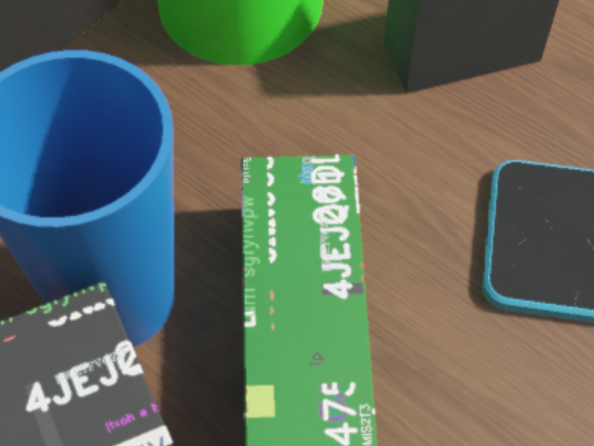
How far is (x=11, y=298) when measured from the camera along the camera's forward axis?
0.432 m

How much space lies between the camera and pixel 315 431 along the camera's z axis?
363 mm

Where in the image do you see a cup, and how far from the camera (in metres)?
(76, 165), 0.397 metres

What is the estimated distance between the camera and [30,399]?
12.84 inches

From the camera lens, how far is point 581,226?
1.449 feet

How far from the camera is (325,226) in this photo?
0.407m

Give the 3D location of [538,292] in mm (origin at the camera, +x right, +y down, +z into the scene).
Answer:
(96, 28, 425)

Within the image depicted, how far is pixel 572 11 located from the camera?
0.515 meters

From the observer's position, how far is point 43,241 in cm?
33.1

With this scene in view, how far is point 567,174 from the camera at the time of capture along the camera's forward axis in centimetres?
45.5

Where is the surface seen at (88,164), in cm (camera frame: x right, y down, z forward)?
(-7.8, -2.2, 39.8)
